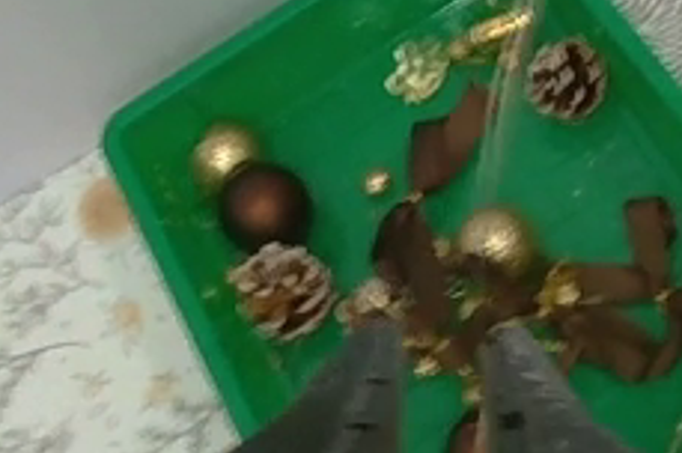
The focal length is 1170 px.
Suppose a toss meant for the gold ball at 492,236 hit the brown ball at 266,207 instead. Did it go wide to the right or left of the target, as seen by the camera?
left

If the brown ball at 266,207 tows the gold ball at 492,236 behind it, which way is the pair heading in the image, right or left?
left

